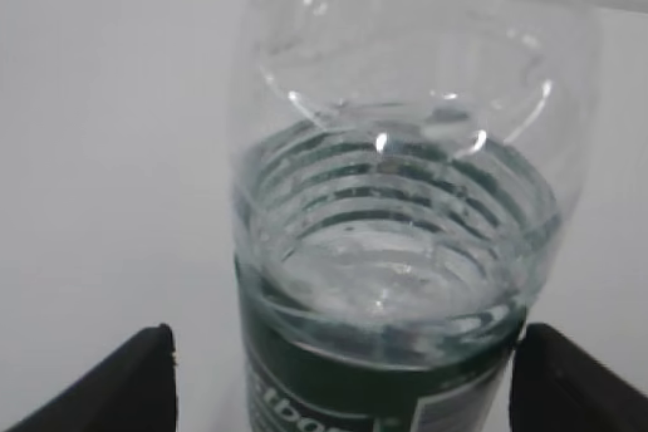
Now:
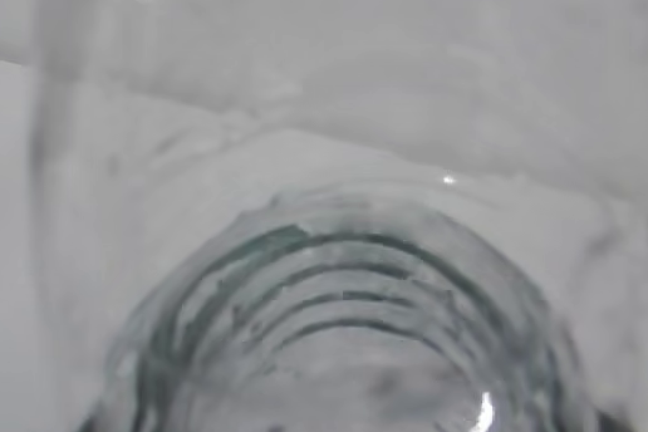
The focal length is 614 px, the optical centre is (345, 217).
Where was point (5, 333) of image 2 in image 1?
out of view
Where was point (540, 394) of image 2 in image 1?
on the gripper
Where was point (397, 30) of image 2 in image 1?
out of view
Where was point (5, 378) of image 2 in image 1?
out of view
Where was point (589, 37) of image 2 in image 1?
out of view
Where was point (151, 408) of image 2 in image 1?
on the gripper
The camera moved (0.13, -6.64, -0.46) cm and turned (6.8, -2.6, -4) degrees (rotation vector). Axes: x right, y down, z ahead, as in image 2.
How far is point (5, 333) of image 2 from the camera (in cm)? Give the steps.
Same point in image 1: out of view, so can't triangulate
Estimated depth: about 28.3 cm
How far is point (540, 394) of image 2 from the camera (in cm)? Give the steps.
Same point in image 1: it moves with the camera, so can't triangulate
Estimated depth: about 9.2 cm
